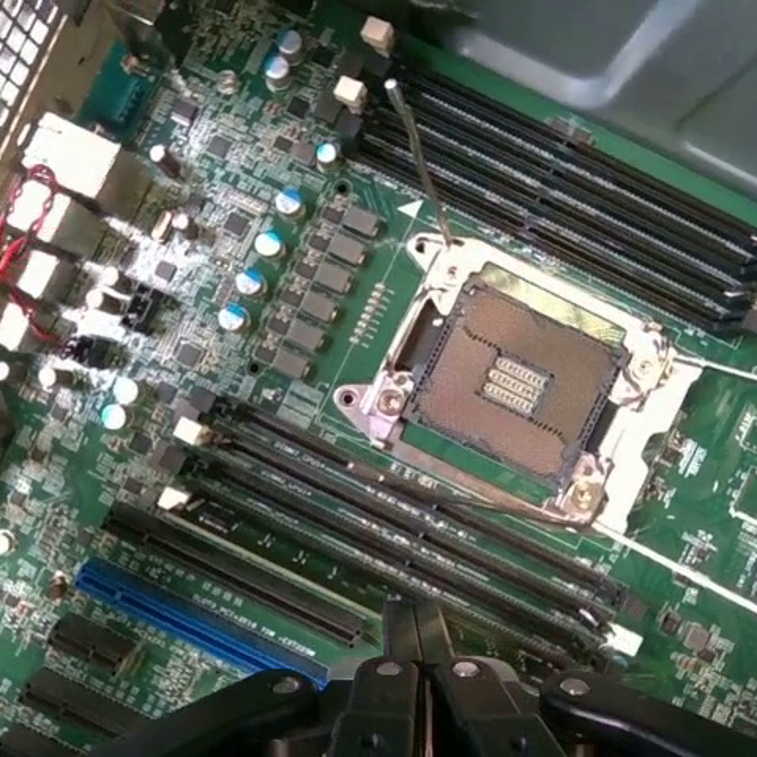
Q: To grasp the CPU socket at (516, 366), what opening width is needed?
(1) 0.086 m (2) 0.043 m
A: (1)
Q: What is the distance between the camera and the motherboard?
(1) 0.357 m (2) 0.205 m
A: (2)
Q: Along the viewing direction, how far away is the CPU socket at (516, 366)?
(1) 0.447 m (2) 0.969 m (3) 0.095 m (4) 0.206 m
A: (4)
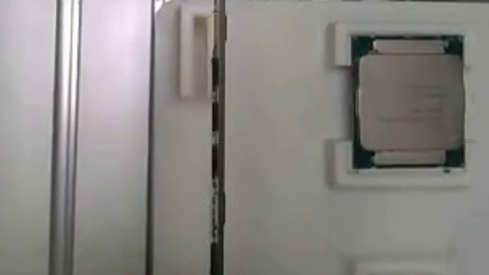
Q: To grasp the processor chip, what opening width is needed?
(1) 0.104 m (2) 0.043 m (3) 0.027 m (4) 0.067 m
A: (2)
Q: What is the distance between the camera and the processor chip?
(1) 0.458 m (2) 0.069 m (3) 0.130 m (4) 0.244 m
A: (4)
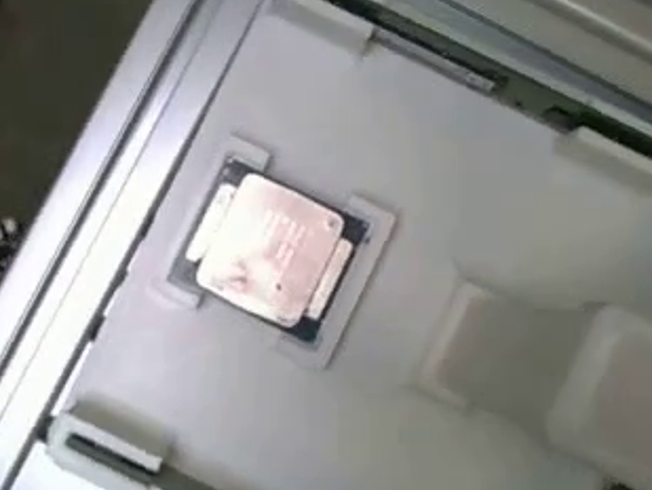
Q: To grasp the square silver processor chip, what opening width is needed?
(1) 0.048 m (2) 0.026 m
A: (1)
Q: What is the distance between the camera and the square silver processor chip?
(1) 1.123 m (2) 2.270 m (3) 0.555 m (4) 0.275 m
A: (4)
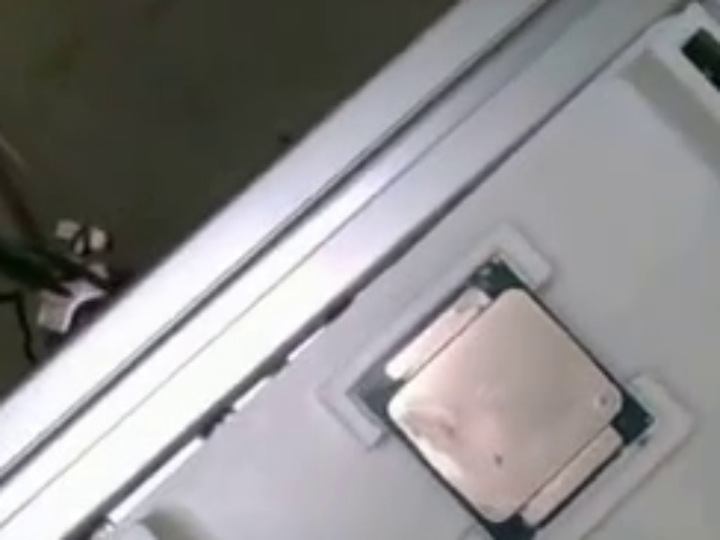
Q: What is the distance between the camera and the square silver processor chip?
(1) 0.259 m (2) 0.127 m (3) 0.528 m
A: (1)
